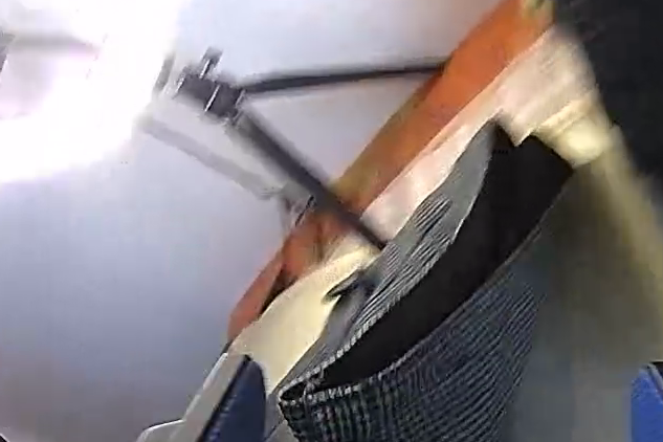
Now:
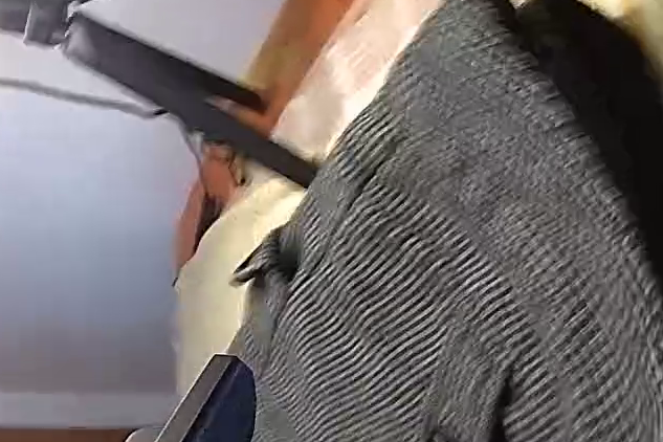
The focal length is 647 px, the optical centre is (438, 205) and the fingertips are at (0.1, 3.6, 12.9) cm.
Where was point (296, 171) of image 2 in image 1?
[376, 244]
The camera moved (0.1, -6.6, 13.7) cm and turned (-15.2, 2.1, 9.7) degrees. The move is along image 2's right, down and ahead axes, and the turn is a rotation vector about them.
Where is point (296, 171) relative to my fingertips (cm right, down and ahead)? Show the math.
In image 1: (376, 244)
Lens distortion: small
Without the rotation = (376, 244) rotated by (15.2, -2.1, -9.7) degrees = (344, 83)
Disparity in y = 83 - 171 = -88 px
Pixels from centre = 83 - 205 = -122 px
Depth = (focal length * move down - pixels from centre * move ahead) / disparity = (647 * (-6.6) - (-122) * 13.7) / (-88) = (-4270.2 - (-1671.4)) / (-88) = -2598.8 / (-88) = 29.5 cm
Right of the camera = (x - centre x) * depth / focal length = (296 - 438) * 29.5 / 647 = -6.5 cm
Down from the camera = (y - centre y) * depth / focal length = (171 - 205) * 29.5 / 647 = -1.6 cm
Offset = (right, down, depth) - fingertips = (-6.5, -1.6, 29.5) - (0.1, 3.6, 12.9) = (-6.6, -5.2, 16.6) cm
If I closed now, would that point be between the fingertips? no
